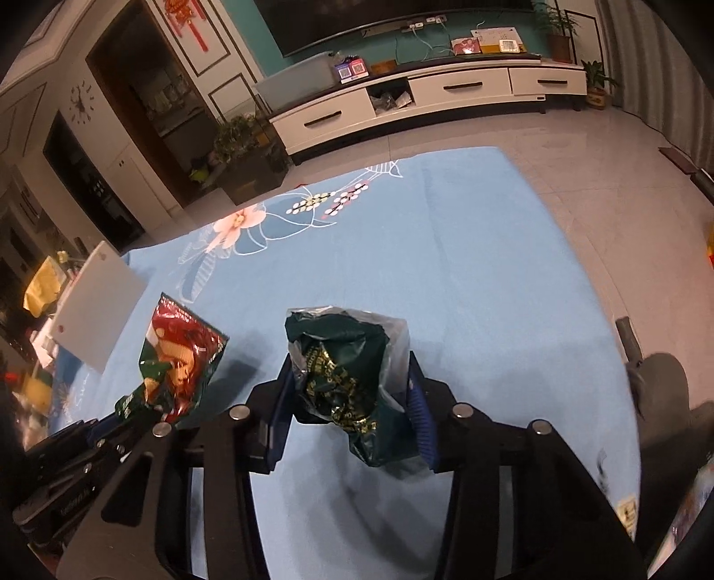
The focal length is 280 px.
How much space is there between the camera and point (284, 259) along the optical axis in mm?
255

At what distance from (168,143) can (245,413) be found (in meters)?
3.323

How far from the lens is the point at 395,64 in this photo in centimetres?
115.1

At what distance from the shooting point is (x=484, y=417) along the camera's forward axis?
7.0 cm

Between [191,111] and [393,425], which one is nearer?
[393,425]

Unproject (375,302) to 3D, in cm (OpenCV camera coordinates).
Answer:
(1.4, 0.8, 18.4)

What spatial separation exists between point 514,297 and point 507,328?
0.022 metres

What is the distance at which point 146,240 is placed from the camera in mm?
2334

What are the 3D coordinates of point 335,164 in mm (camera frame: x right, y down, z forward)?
(-100, -697, 1415)

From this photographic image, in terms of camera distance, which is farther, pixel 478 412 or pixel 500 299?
pixel 500 299

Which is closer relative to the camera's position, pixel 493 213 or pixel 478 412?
pixel 478 412

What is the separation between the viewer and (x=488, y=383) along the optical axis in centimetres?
12.4

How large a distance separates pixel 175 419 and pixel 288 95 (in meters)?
1.756

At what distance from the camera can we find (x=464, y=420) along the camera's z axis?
0.069 meters

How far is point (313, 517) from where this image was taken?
109 millimetres

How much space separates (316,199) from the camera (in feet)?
1.001

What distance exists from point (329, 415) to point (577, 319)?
14.5 centimetres
